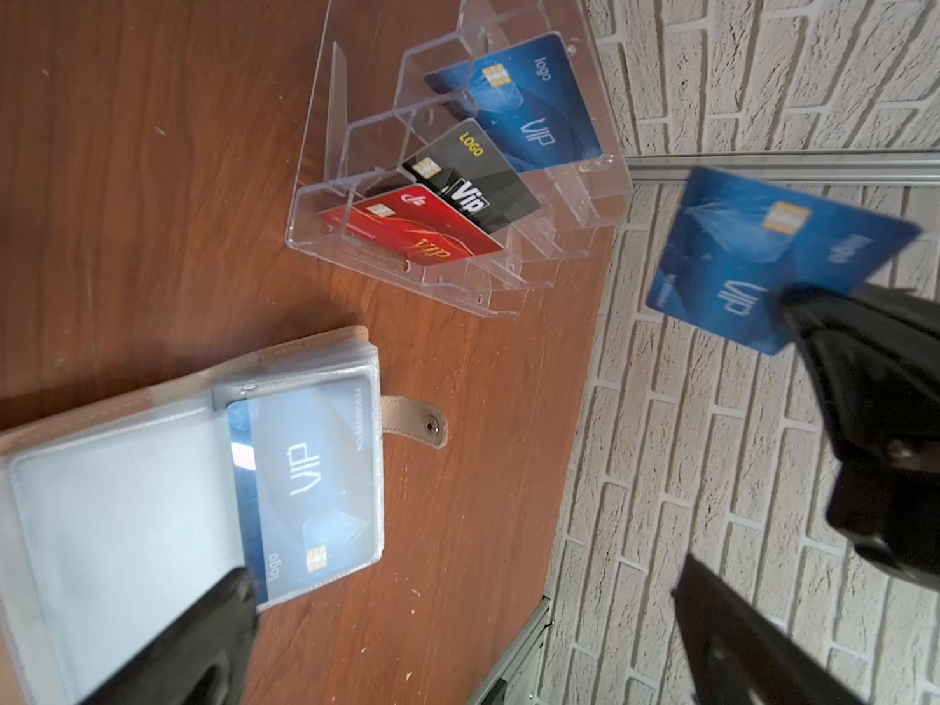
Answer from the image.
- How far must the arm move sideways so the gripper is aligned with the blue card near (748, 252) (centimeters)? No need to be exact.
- 12 cm to the right
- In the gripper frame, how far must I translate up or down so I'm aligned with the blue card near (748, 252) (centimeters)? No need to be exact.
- 4 cm up
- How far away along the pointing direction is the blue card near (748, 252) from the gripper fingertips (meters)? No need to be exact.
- 0.11 m
